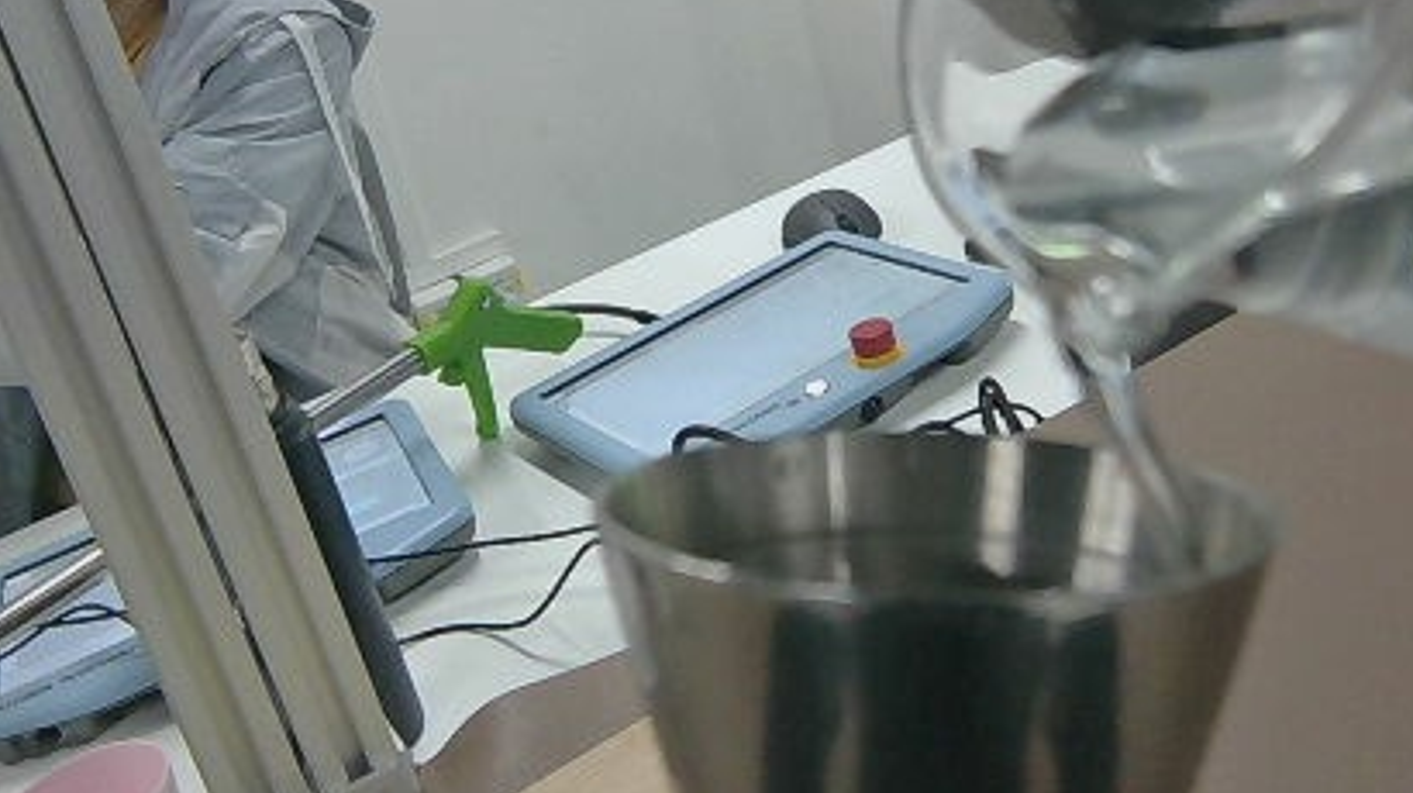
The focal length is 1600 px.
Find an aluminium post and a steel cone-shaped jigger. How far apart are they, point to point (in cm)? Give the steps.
Aluminium post: pixel (12, 163), depth ≈ 48.1 cm
Steel cone-shaped jigger: pixel (942, 749), depth ≈ 10.6 cm
Gap across the image ≈ 24.4 cm
Depth gap = 48.1 − 10.6 = 37.5 cm
Distance = √(gap across the image² + depth gap²) = √(24.4² + 37.5²) = 44.7 cm
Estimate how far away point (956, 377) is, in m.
1.020
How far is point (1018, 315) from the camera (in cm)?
108.8
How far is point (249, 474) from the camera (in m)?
0.533
